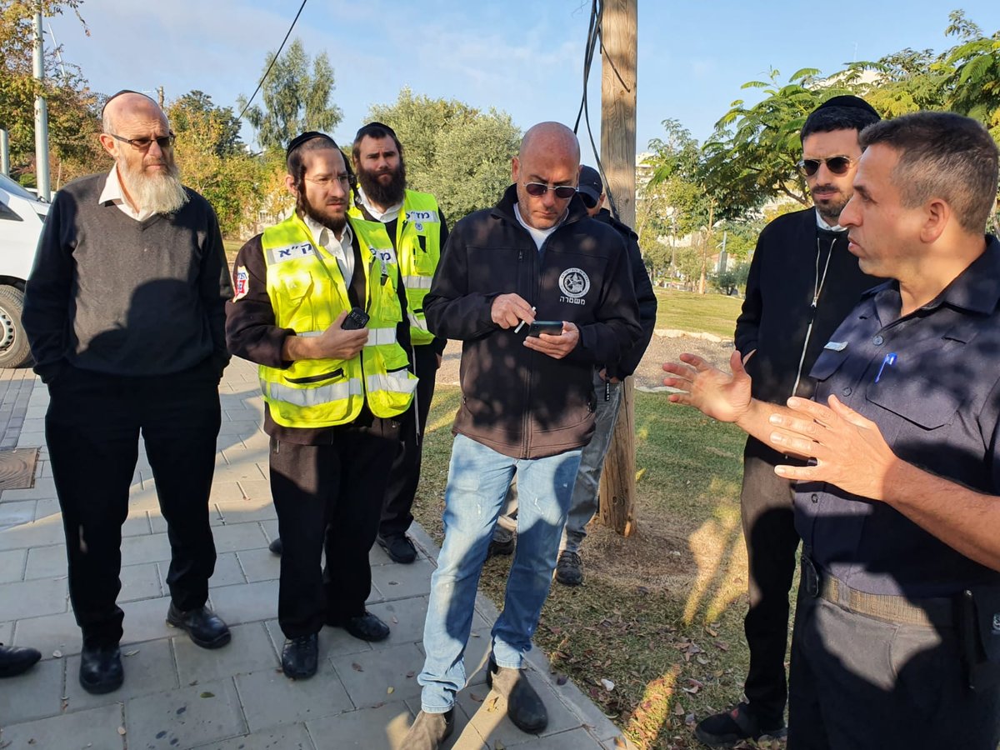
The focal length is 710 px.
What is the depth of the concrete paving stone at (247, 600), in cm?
370.1
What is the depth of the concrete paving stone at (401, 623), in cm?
364.8
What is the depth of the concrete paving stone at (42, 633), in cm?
330.1
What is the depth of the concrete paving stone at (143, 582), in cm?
382.2
